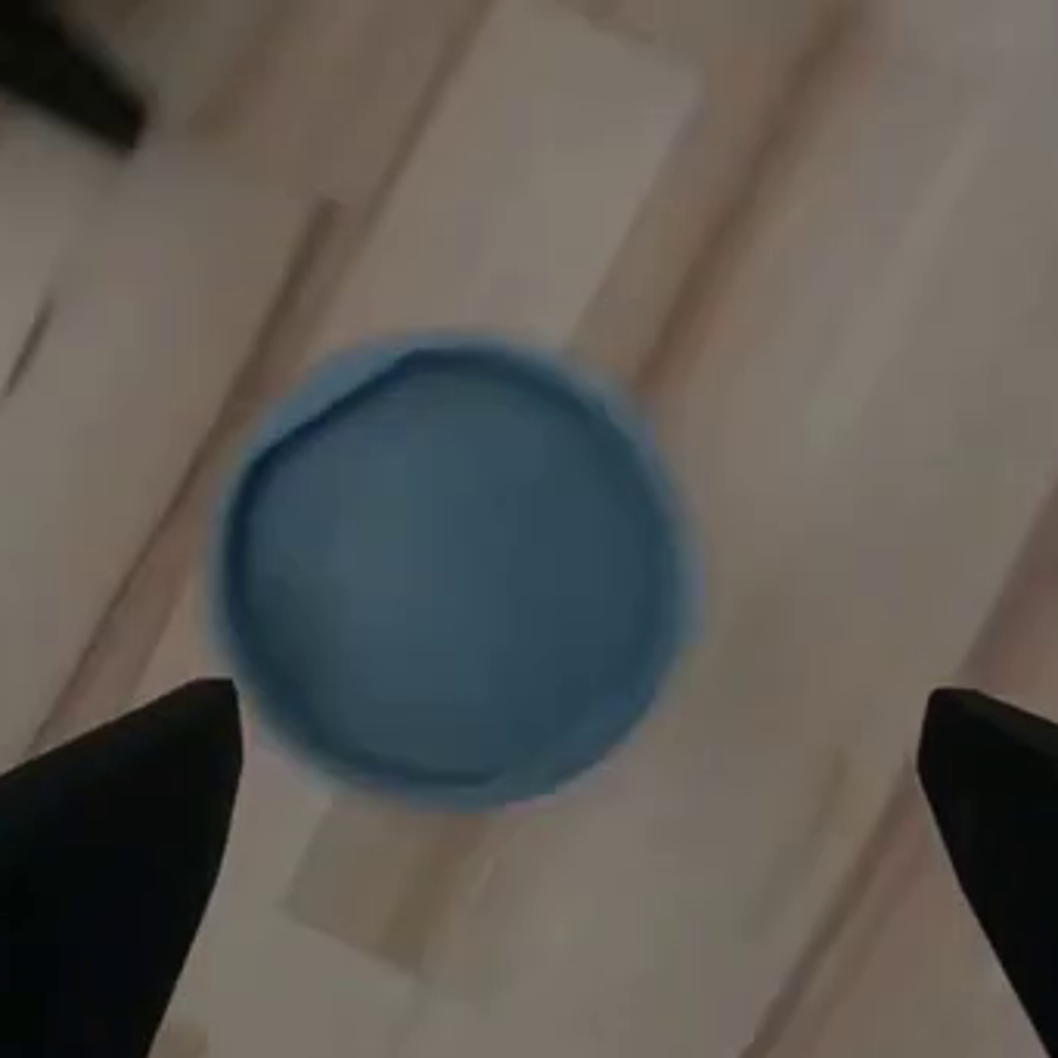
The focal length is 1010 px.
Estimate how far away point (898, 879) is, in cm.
19.0
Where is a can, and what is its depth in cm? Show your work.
Location: (454, 566)
Endpoints: (228, 497), (678, 647)
Apparent size = √((678 − 228)² + (647 − 497)²) = 474 px
Actual size ≈ 6.3 cm
Distance from the camera = focal length × actual size ÷ apparent size = 1010 × 6.3 ÷ 474 = 13.4 cm
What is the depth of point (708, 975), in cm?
19.2
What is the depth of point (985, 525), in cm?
18.6
